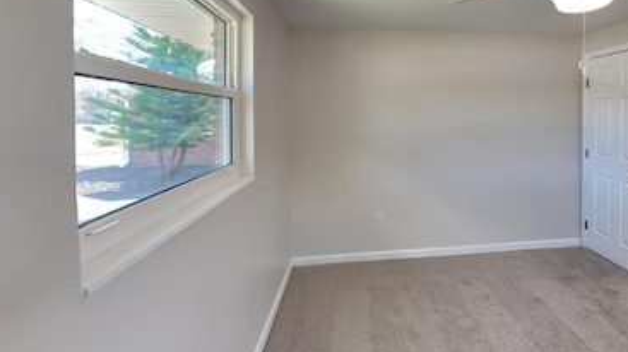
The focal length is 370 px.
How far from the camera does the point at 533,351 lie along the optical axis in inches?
77.1

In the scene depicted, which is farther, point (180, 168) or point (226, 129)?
point (226, 129)

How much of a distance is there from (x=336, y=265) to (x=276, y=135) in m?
1.39

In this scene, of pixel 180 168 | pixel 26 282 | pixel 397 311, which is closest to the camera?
pixel 26 282

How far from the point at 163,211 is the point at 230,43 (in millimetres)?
1127

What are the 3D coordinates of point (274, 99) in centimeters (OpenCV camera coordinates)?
(-23, -56, 272)

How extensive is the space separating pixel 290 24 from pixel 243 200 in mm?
1866

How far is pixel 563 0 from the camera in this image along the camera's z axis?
118 centimetres

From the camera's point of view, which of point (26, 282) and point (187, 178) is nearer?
point (26, 282)

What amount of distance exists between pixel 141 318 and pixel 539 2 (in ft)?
9.00

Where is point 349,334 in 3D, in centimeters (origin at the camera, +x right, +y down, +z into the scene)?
(27, 97, 237)

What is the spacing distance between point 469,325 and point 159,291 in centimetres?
192

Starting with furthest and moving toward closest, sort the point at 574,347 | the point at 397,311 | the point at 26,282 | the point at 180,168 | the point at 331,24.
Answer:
the point at 331,24, the point at 397,311, the point at 574,347, the point at 180,168, the point at 26,282

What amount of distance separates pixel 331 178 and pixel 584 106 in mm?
2572

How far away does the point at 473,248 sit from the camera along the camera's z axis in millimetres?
3403

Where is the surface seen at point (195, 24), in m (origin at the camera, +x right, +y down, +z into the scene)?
(-0.47, -0.66, 1.69)

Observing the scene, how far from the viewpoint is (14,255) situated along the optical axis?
703 millimetres

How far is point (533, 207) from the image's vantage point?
3.34 m

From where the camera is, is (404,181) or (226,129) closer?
(226,129)

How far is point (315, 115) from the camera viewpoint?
336cm

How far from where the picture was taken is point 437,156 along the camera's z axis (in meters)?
3.33

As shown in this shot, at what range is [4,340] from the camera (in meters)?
0.69

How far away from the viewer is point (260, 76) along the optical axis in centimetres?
233
